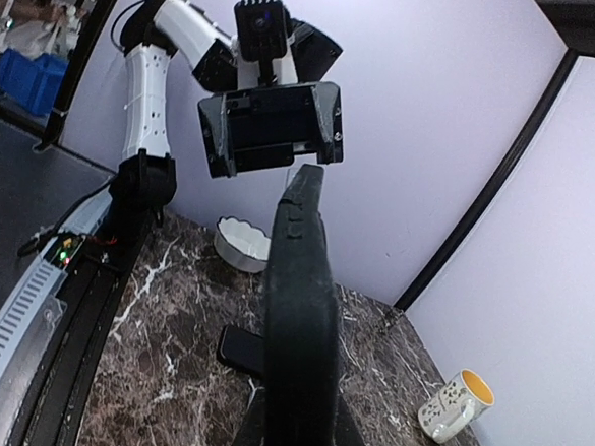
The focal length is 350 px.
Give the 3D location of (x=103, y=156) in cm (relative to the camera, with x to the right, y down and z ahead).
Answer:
(-42.4, -14.5, 67.3)

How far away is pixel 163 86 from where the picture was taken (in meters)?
0.49

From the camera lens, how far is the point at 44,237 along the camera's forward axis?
15.95 inches

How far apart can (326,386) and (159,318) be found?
0.44 meters

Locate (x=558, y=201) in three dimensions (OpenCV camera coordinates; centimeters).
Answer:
(62.4, -5.3, 67.1)

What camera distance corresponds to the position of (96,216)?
1.715 feet

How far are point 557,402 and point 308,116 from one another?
69.3 cm

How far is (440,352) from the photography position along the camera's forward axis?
2.643 feet

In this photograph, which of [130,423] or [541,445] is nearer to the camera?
[130,423]

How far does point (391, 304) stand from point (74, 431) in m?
0.91

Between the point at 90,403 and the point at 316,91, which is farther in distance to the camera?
the point at 90,403

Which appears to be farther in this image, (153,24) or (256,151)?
(153,24)

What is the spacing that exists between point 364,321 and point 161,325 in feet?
1.58

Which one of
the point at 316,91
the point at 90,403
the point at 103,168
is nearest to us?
the point at 316,91

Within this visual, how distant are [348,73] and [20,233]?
671mm

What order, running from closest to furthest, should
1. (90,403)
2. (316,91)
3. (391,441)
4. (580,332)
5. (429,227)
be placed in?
1. (316,91)
2. (90,403)
3. (391,441)
4. (580,332)
5. (429,227)

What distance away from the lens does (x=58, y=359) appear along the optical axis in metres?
0.29

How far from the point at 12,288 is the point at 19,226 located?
12.3 centimetres

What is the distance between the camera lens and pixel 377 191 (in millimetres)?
826

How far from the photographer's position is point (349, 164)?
0.78 meters

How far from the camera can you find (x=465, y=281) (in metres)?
0.84

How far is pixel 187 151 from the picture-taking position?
697mm

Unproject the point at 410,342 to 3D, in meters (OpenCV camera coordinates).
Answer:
(0.277, 0.294, 0.791)
